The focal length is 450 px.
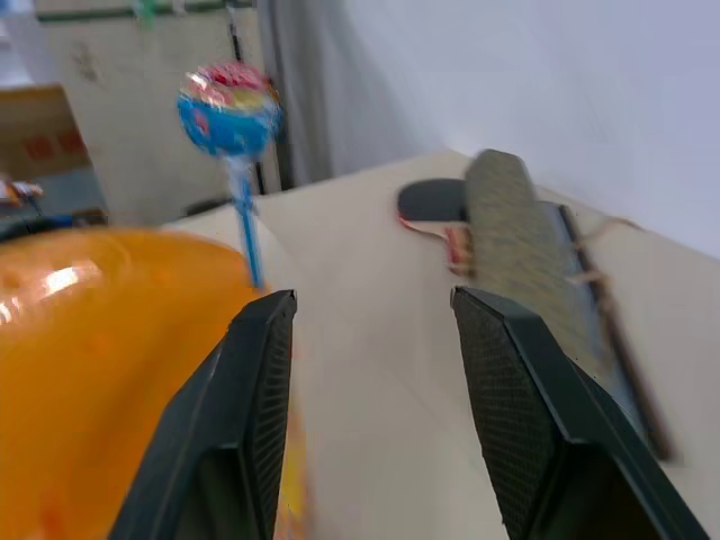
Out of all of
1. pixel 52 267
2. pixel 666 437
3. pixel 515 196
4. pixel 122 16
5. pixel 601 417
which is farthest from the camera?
pixel 122 16

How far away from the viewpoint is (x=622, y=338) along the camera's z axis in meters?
0.390

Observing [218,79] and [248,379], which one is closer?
[248,379]

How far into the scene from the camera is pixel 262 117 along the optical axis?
16.7cm

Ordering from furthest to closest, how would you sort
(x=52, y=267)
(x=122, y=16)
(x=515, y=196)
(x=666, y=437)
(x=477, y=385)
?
1. (x=122, y=16)
2. (x=515, y=196)
3. (x=666, y=437)
4. (x=52, y=267)
5. (x=477, y=385)

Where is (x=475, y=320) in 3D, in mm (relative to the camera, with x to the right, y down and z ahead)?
(24, 10, 90)

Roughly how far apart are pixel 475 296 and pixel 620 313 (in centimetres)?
39.4

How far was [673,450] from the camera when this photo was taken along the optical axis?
298 millimetres

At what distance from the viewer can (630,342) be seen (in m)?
0.383

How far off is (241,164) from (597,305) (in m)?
0.386

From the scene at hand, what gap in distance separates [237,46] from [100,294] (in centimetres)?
99.7

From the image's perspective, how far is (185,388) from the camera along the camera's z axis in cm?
6.5

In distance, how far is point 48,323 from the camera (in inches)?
5.17

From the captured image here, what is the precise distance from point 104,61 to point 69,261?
908mm

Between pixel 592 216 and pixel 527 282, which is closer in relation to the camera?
pixel 527 282

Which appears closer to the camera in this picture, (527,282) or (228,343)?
(228,343)

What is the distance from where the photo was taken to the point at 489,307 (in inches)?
3.27

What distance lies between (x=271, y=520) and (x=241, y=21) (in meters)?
1.102

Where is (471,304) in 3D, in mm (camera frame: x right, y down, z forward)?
(24, 7, 92)

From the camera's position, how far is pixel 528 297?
355 mm

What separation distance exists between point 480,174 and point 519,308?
19.71 inches

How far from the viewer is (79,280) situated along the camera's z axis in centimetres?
14.3

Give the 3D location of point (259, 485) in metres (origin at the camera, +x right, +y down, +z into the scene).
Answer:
(-0.014, 0.031, 0.063)
